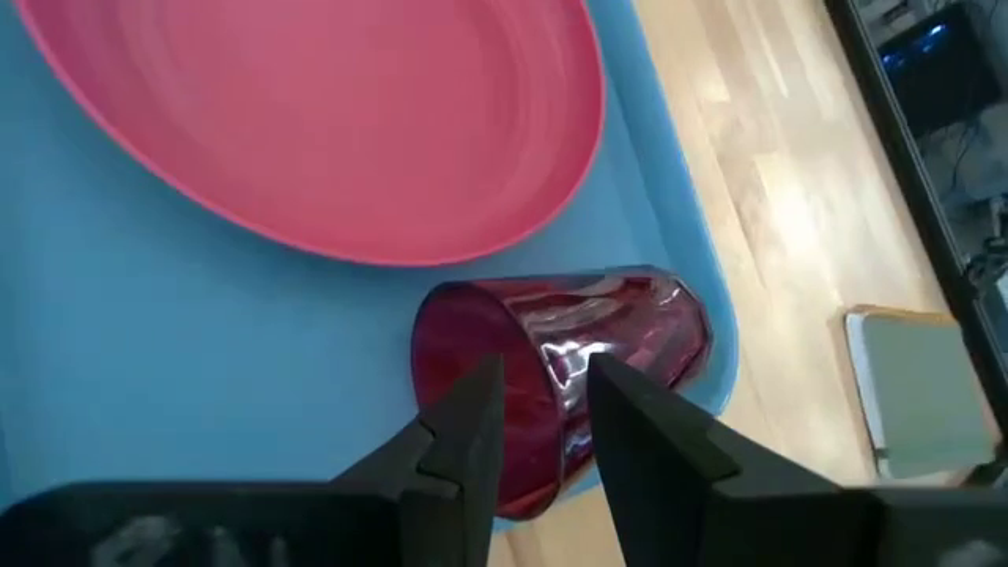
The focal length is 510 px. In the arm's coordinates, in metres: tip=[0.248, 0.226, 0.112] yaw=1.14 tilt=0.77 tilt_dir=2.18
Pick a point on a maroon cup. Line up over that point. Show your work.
Maroon cup: at (547, 320)
Going straight down, the gripper lands at: (390, 403)
Gap right in the picture: about 0.035 m
Gap up in the picture: about 0.026 m
Picture right, in the arm's axes = (cos(yaw), sin(yaw)) = (cos(1.14), sin(1.14)) = (0.418, 0.909)
Picture up, in the arm's axes = (-sin(yaw), cos(yaw)) = (-0.909, 0.418)
Move = gap right * picture right + gap up * picture up = 0.035 * (0.418, 0.909) + 0.026 * (-0.909, 0.418) = (-0.009, 0.043) m
Goal = tip + move = (0.248, 0.226) + (-0.009, 0.043) = (0.239, 0.269) m
Length of the move = sqrt((-0.009)^2 + 0.043^2) = 0.044 m
Lined up already (within 0.02 m)? 0.044 >= 0.02, so no
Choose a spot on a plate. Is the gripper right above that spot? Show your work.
Plate: at (375, 126)
Going straight down, the gripper lands at: (390, 403)
Gap right in the picture: about -0.019 m
Gap up in the picture: about 0.131 m
Picture right, in the arm's axes = (cos(yaw), sin(yaw)) = (cos(1.14), sin(1.14)) = (0.418, 0.909)
Picture up, in the arm's axes = (-sin(yaw), cos(yaw)) = (-0.909, 0.418)
Move = gap right * picture right + gap up * picture up = -0.019 * (0.418, 0.909) + 0.131 * (-0.909, 0.418) = (-0.127, 0.037) m
Goal = tip + move = (0.248, 0.226) + (-0.127, 0.037) = (0.121, 0.263) m
Length of the move = sqrt((-0.127)^2 + 0.037^2) = 0.132 m
Lined up (within 0.02 m)? 0.132 >= 0.02, so no
